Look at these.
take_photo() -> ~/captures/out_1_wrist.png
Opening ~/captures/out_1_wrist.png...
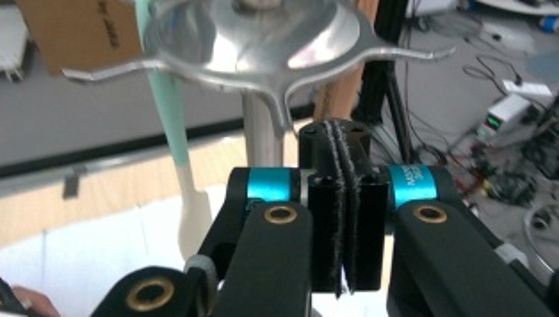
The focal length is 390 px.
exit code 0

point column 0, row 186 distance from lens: 1.38 meters
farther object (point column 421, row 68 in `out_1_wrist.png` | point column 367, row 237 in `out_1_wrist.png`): Point column 421, row 68 in `out_1_wrist.png`
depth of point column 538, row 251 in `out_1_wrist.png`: 1.15 meters
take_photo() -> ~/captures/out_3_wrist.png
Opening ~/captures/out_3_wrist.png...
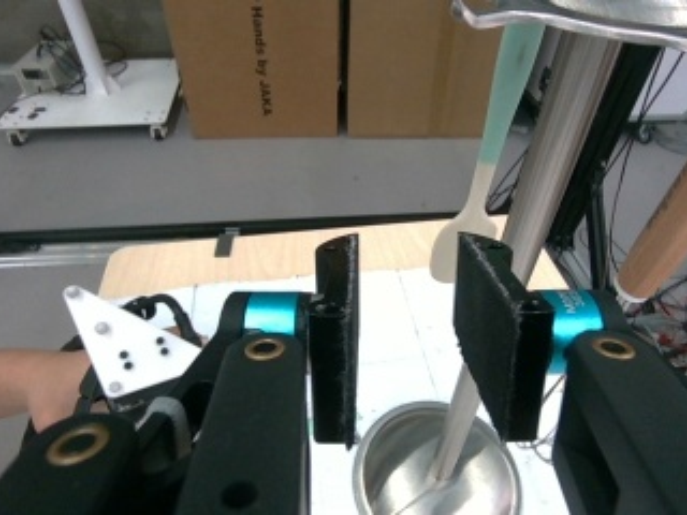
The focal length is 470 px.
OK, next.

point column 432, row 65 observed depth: 1.81 meters
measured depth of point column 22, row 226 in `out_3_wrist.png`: 1.59 meters
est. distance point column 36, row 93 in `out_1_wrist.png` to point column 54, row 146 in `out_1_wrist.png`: 0.39 meters
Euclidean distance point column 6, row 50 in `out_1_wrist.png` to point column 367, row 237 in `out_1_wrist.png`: 2.22 meters
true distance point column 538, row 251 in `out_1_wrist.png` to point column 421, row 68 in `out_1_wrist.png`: 1.08 meters
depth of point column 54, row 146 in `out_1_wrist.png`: 1.51 meters
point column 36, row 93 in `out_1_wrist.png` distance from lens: 1.73 meters
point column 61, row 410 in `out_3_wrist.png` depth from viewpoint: 0.33 meters
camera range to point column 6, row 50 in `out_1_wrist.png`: 1.81 meters
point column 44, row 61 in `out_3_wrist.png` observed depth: 2.04 meters
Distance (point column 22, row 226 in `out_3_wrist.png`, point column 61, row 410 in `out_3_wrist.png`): 1.55 meters
